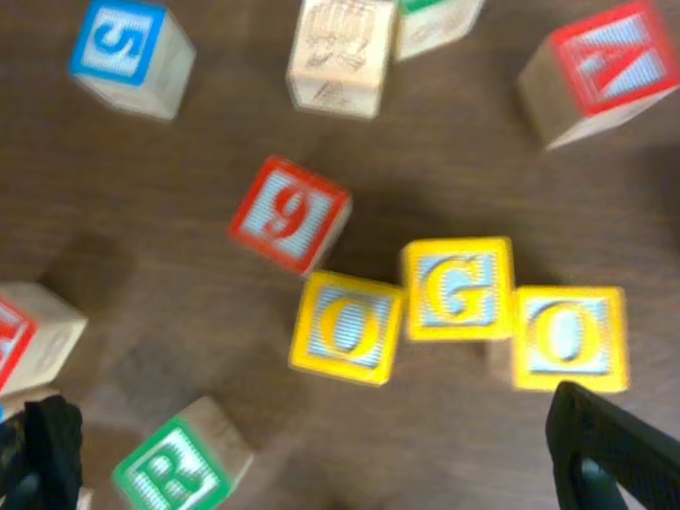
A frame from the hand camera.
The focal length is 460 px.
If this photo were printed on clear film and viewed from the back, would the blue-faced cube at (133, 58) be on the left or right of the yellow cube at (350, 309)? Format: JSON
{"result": "right"}
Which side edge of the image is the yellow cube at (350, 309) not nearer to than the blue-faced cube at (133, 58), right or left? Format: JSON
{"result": "left"}
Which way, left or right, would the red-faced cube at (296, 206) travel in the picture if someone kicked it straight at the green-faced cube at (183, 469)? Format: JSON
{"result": "left"}
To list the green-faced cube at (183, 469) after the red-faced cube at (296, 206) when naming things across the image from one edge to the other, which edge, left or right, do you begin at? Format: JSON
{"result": "right"}
